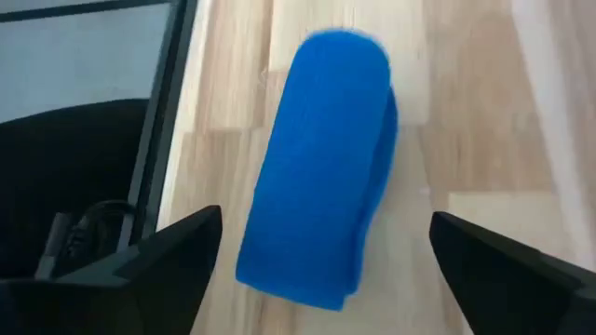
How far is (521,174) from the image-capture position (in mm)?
130

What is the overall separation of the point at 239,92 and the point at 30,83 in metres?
1.853

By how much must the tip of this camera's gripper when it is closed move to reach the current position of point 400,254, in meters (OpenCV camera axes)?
(0.033, 0.018, 0.020)

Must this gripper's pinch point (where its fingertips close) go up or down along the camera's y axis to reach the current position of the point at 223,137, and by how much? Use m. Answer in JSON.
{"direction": "up", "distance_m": 0.036}

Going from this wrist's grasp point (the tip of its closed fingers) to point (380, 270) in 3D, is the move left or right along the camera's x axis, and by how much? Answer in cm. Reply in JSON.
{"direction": "right", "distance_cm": 2.4}

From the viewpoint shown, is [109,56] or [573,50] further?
[109,56]

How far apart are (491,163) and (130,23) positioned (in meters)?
1.759

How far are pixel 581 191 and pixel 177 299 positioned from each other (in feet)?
0.515

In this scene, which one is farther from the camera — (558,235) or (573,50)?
(573,50)

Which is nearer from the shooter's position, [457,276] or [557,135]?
[457,276]

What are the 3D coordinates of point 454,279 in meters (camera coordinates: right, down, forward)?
(0.047, 0.034, 0.092)

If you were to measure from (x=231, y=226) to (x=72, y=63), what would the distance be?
1776 millimetres

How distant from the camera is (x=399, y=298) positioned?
0.123 meters

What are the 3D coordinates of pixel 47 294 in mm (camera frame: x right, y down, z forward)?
(-34, 17, 40)

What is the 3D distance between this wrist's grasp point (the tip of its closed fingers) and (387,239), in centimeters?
3.8

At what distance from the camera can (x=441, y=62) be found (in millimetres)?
154

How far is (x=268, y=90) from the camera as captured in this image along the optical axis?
168 millimetres

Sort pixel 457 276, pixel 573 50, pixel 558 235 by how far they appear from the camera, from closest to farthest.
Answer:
pixel 457 276, pixel 558 235, pixel 573 50

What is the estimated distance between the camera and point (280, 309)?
5.14 inches

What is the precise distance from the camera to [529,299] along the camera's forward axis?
6.7 centimetres

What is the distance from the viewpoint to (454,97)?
147 mm

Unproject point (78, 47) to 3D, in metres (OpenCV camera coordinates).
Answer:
(-1.096, -0.602, 1.479)

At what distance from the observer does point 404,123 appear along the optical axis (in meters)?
0.148

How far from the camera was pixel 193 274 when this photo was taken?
8.5 centimetres

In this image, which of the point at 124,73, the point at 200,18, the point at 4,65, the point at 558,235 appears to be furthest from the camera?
the point at 4,65

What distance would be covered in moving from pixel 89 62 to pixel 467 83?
1.751 m

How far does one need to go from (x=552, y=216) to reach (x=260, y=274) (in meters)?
0.120
